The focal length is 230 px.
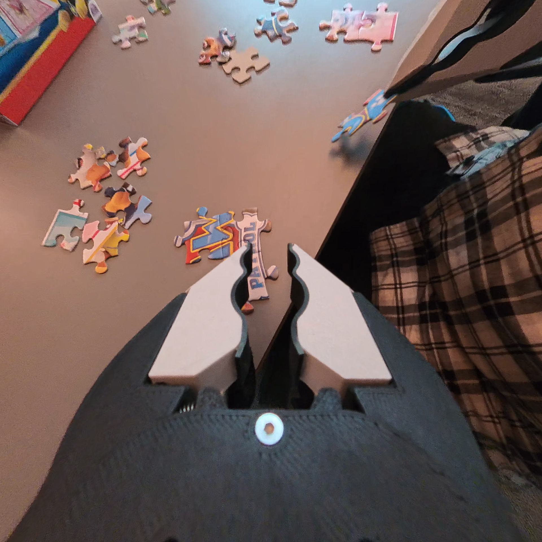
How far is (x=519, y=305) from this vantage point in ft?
0.55

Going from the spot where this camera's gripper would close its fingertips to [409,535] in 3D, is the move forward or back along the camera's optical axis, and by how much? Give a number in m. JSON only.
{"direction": "back", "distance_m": 0.115}

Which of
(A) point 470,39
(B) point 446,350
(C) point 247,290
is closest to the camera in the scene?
(C) point 247,290

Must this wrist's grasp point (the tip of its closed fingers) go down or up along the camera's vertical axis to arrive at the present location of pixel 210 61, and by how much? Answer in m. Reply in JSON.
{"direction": "up", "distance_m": 0.208}

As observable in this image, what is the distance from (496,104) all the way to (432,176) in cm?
117.4

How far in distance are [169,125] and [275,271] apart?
18.8 centimetres

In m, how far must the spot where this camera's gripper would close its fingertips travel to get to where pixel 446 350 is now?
0.22

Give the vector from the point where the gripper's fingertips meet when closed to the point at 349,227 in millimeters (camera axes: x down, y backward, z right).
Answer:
(-46, -172, 111)

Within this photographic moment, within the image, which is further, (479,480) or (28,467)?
(28,467)

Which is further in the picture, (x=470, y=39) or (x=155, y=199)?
(x=155, y=199)

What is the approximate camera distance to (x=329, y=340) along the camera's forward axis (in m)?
0.07

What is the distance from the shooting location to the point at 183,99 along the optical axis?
235mm

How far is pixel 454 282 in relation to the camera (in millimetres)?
219

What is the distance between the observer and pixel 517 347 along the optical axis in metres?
0.17

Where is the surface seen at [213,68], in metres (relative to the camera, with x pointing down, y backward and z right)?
(-0.215, -0.242, -0.061)

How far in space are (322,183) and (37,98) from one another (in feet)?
1.11

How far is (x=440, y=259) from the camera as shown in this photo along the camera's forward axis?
243 millimetres

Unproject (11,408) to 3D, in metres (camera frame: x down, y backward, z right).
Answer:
(0.105, -0.175, -0.199)

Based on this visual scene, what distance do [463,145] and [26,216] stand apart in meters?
0.51

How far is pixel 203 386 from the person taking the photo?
63mm

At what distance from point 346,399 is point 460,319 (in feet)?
0.72

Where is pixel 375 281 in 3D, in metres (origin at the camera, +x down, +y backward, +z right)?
(0.013, -0.289, 0.133)

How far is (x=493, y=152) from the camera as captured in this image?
0.858 ft

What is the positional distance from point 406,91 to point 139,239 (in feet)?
0.78

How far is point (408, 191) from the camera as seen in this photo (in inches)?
12.09

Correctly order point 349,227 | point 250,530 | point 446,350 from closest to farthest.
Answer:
1. point 250,530
2. point 446,350
3. point 349,227
